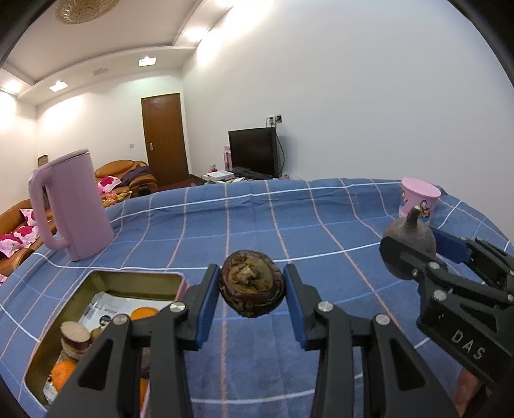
**Question:** Would a student be correct in claiming the camera is closer to the tall pink jug than to the small dark wrinkled fruit at (252, 286)?
**Answer:** No.

**Question:** If the robot clears objects from left to right in the image, which does it pick first, the small dark wrinkled fruit at (252, 286) or the tall pink jug?
**Answer:** The tall pink jug.

**Question:** Should a rope on the tall pink jug be pulled rightwards to centre it in the frame?
**Answer:** Yes.

